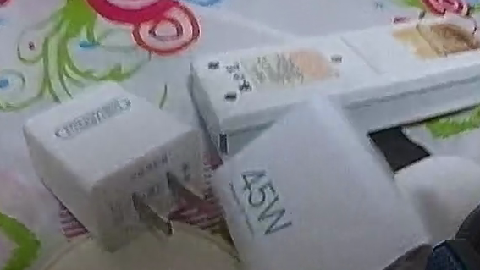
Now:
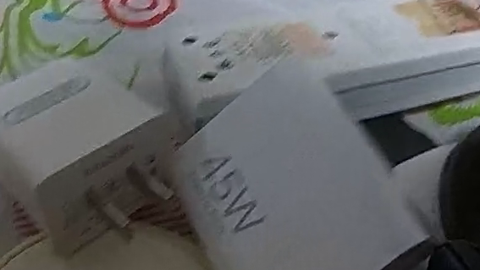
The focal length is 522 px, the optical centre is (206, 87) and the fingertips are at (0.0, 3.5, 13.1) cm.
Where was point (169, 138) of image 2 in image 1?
[199, 150]
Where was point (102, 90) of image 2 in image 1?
[138, 109]
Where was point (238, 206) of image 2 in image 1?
[269, 213]
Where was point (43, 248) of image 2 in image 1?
[91, 245]
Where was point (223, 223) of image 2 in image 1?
[256, 227]
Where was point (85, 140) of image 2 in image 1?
[125, 152]
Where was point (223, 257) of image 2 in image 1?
[253, 254]
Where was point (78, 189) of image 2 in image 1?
[121, 194]
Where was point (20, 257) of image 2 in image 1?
[71, 253]
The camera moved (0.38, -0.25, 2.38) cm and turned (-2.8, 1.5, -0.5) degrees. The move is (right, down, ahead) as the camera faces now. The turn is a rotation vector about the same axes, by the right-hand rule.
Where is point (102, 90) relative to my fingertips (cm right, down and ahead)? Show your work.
Same point in image 1: (138, 109)
Lens distortion: too large to triangulate
Depth ≈ 14.2 cm
Right of the camera = (x − centre x) × depth ÷ focal length = (102 − 206) × 14.2 ÷ 522 = -2.8 cm
Down from the camera = (y − centre y) × depth ÷ focal length = (90 − 87) × 14.2 ÷ 522 = 0.1 cm
Offset = (right, down, depth) − fingertips = (-2.8, 0.1, 14.2) − (0.0, 3.5, 13.1) = (-2.8, -3.4, 1.1) cm
Between the fingers? no
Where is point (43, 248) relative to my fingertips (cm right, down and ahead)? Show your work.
Same point in image 1: (91, 245)
Lens distortion: too large to triangulate
Depth ≈ 12.8 cm
Right of the camera ≈ -4.3 cm
Down from the camera ≈ 4.2 cm
Offset = (right, down, depth) − fingertips = (-4.3, 4.2, 12.8) − (0.0, 3.5, 13.1) = (-4.3, 0.7, -0.3) cm
Between the fingers? maybe
